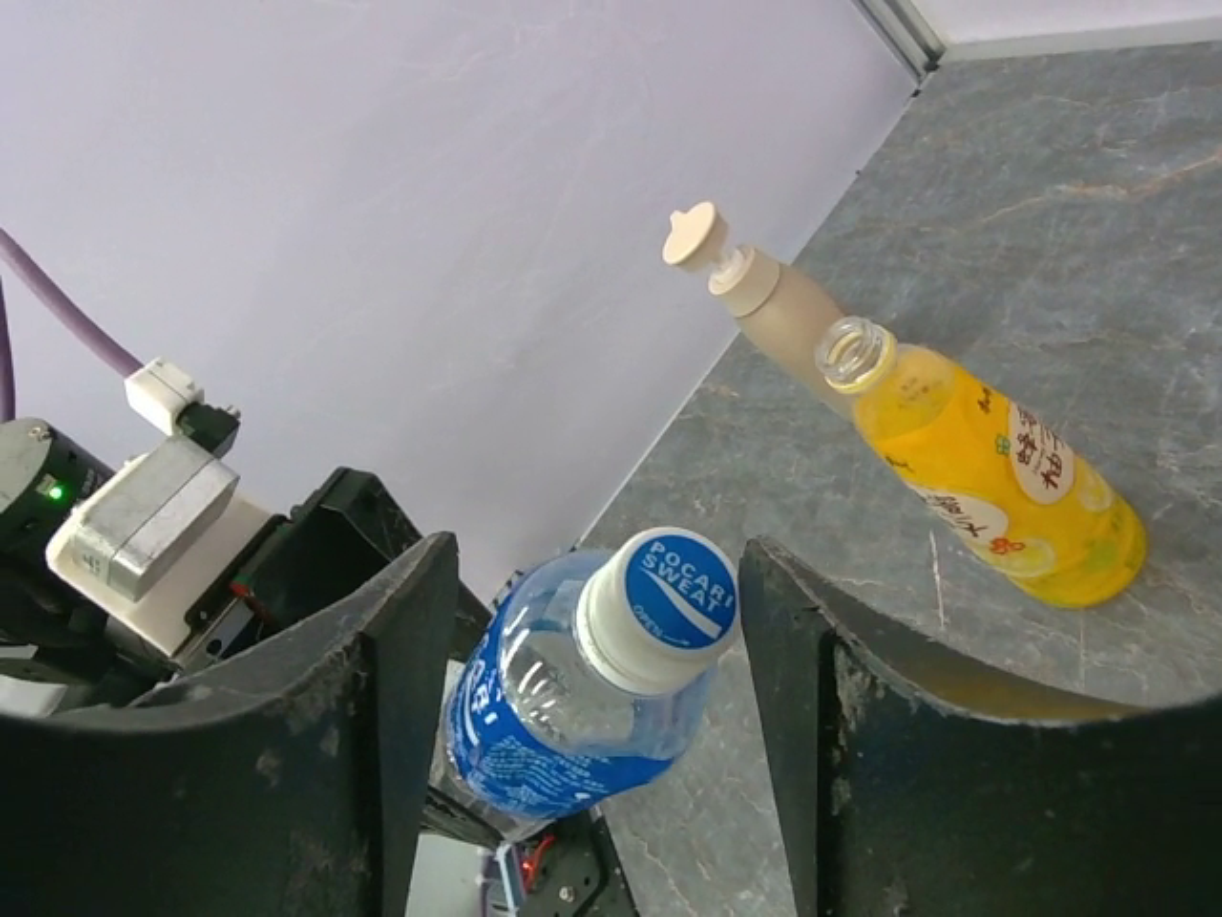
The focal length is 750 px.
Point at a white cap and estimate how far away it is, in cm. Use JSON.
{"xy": [655, 621], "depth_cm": 14.6}
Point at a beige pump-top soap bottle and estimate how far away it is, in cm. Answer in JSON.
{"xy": [783, 310], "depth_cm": 50.2}
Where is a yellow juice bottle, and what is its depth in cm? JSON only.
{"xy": [1028, 507], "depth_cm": 33.0}
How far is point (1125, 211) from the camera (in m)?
0.482
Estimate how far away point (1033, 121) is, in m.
0.585
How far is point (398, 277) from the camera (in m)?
0.728
